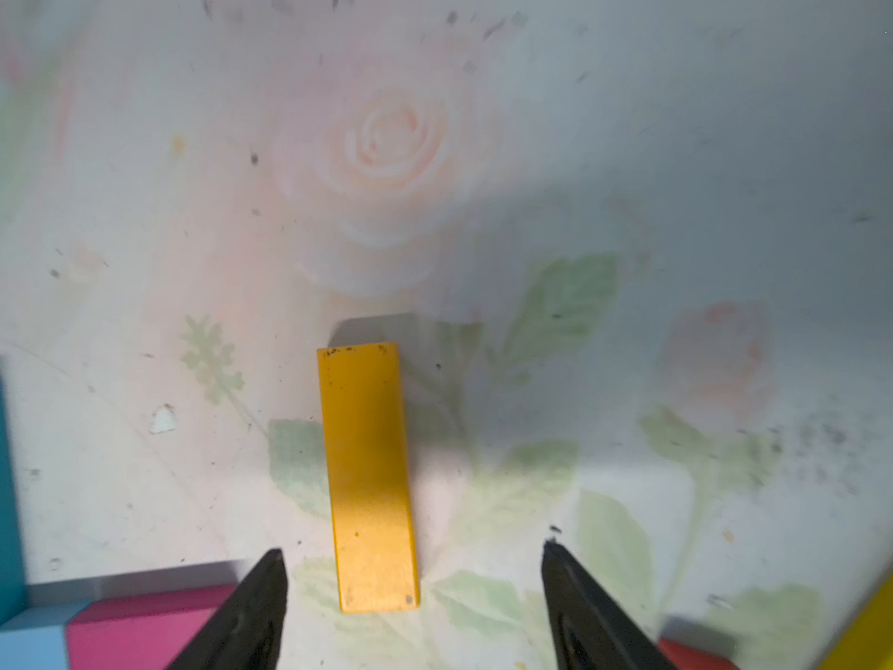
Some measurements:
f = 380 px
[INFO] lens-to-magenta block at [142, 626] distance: 14 cm
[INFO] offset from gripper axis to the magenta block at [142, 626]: 10 cm to the left and 6 cm down
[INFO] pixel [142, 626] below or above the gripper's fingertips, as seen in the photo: below
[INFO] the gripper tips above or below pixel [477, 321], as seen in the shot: below
